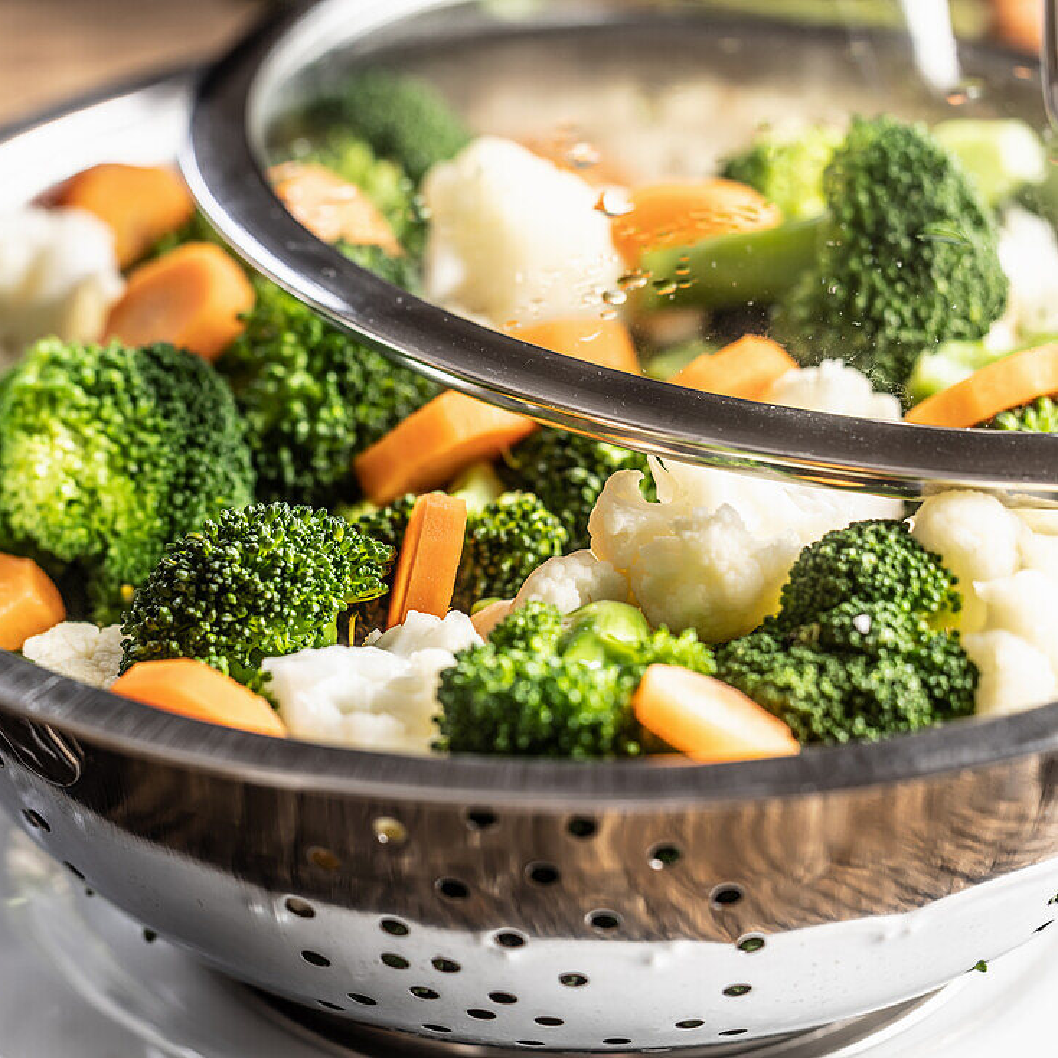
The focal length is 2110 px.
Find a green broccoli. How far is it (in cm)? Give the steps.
Pixel: (862, 257)
Edges: (649, 299), (995, 232)
Span in the image = sqrt((995 - 649)^2 + (299 - 232)^2) = 352 px
Physical span: about 5.4 cm
Depth = focal length * physical span / span in the image = 2110 * 5.4 / 352 = 32.4 cm
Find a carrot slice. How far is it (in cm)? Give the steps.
Pixel: (437, 444)
Edges: (359, 477), (528, 415)
Span in the image = sqrt((528 - 359)^2 + (477 - 415)^2) = 180 px
Physical span: about 2.9 cm
Depth = focal length * physical span / span in the image = 2110 * 2.9 / 180 = 34.0 cm
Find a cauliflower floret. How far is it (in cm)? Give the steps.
Pixel: (714, 541)
Edges: (597, 554), (901, 516)
Span in the image = sqrt((901 - 597)^2 + (554 - 516)^2) = 306 px
Physical span: about 4.5 cm
Depth = focal length * physical span / span in the image = 2110 * 4.5 / 306 = 31.0 cm
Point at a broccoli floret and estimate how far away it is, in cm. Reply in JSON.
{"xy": [103, 464], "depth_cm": 34.5}
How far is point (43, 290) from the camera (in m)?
0.401
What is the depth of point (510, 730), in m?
0.277
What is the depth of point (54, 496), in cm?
34.4
